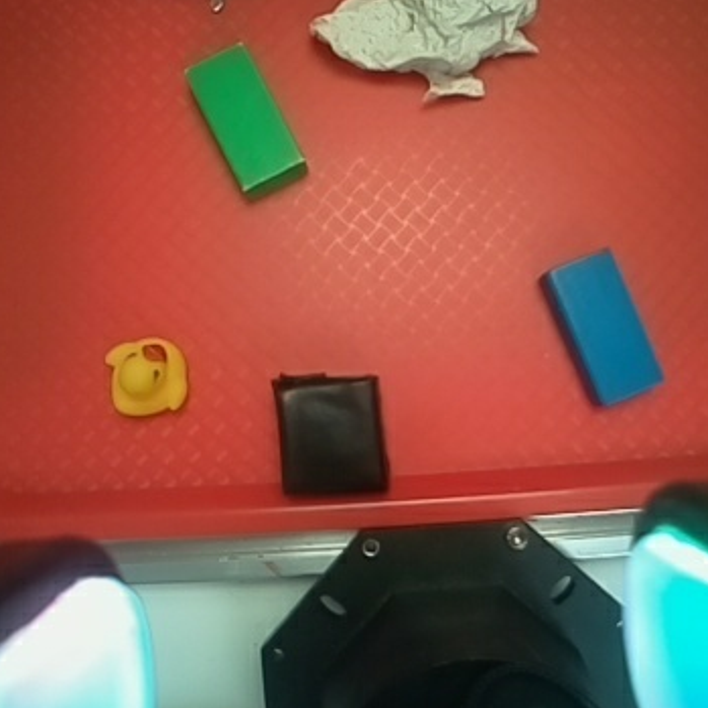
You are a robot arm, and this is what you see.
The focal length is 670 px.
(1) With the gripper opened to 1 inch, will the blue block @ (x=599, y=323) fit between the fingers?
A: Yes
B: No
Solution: B
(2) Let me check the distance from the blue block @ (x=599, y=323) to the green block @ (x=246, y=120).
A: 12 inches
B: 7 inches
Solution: B
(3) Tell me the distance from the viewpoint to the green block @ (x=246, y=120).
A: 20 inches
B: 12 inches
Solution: B
